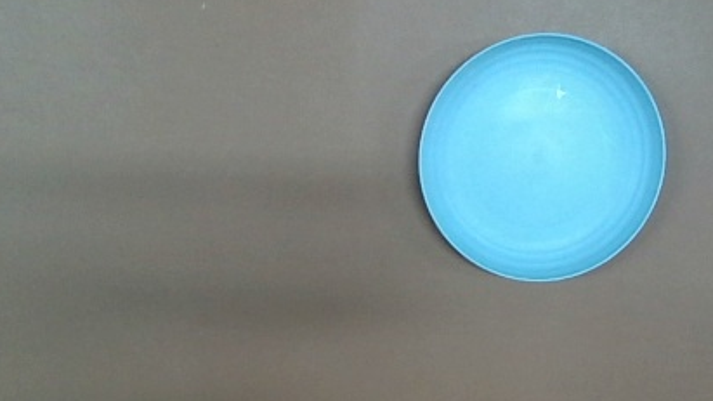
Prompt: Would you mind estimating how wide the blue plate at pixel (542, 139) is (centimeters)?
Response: ~20 cm.

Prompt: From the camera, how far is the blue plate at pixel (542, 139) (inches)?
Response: ~22 in.

